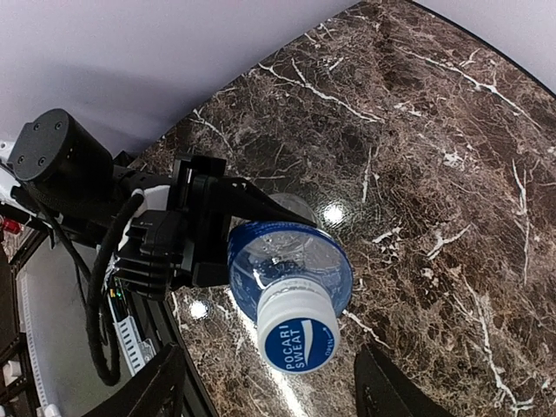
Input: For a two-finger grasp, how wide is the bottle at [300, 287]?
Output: approximately 6.1cm
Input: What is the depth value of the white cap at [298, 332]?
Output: approximately 9.5cm
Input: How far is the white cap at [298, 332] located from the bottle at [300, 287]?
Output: approximately 1.9cm
